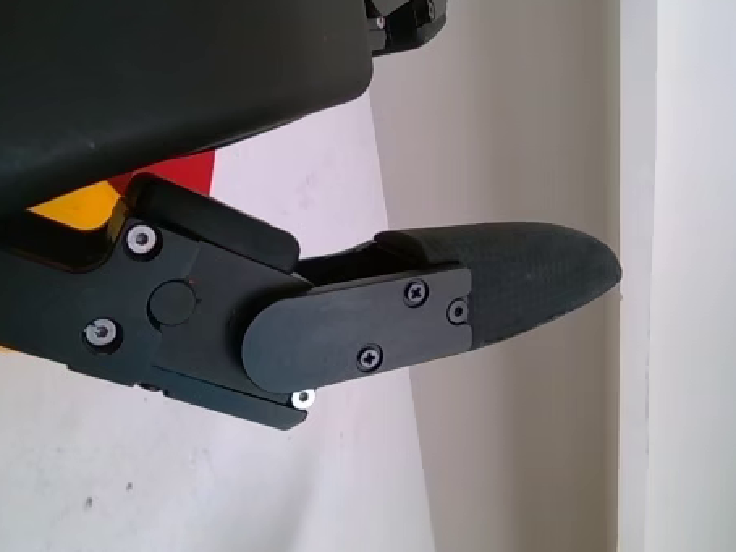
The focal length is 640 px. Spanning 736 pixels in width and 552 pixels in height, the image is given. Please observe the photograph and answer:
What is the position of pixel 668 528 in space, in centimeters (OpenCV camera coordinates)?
(28.9, 24.2, 65.2)

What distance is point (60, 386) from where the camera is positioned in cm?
23.2

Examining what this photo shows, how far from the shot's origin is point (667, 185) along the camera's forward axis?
19.87 inches

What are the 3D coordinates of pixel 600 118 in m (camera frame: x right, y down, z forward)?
(0.179, -0.121, 0.495)

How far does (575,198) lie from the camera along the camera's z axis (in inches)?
20.95

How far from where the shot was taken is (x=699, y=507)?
0.63 m

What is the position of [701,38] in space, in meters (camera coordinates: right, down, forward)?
(0.236, -0.169, 0.456)

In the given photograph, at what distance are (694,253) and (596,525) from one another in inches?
13.10

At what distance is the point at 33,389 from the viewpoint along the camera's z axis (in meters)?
0.22

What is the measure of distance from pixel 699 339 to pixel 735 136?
17.3cm

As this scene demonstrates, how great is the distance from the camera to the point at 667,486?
631 millimetres

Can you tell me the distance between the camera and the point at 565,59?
48.1 centimetres

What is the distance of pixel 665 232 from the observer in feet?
1.71

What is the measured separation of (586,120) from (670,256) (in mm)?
132

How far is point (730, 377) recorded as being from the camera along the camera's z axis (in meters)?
0.57

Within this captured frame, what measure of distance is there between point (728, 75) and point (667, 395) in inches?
10.96
